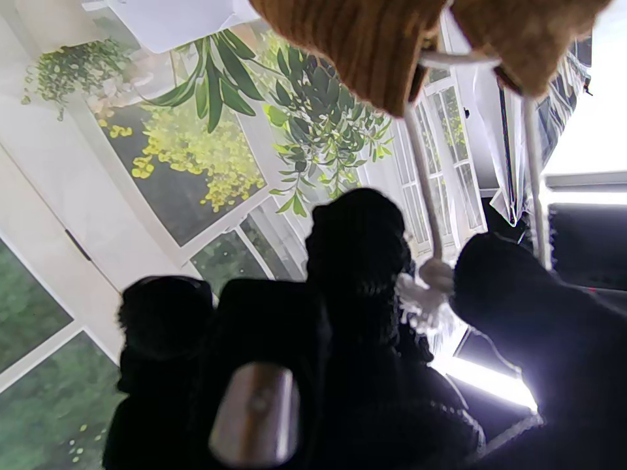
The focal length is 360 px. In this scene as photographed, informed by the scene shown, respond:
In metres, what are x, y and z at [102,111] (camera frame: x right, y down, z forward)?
(-0.232, -0.135, 0.387)

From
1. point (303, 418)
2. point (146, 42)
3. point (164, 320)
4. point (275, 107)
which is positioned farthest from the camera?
point (275, 107)

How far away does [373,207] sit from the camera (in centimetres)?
9.5

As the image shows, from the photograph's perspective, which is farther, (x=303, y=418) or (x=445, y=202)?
(x=445, y=202)

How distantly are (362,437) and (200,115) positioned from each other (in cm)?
48.1

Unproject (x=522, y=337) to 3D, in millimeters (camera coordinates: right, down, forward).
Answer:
(51, 25, 87)

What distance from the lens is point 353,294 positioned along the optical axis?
0.090m

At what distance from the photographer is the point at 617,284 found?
3.192 m

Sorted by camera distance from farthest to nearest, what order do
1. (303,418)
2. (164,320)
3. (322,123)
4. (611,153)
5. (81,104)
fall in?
(611,153)
(322,123)
(81,104)
(164,320)
(303,418)

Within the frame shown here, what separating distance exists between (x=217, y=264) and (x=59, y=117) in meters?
0.251

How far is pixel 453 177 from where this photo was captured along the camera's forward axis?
1.071 metres

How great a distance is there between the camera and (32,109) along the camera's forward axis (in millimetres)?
341

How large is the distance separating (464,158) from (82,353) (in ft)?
3.567

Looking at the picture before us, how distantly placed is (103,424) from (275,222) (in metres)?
0.350

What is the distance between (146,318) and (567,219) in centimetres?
434.7

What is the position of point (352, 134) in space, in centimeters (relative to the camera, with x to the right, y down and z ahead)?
(8.2, -21.4, 75.4)

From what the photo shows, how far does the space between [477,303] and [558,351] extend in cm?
2.1

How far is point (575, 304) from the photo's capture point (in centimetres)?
8.2

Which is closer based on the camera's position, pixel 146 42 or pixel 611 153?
pixel 146 42

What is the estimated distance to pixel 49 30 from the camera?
0.347 meters

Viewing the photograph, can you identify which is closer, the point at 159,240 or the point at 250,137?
the point at 159,240

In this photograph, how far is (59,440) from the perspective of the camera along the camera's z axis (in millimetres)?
355

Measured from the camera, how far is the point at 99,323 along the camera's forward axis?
39.0 cm
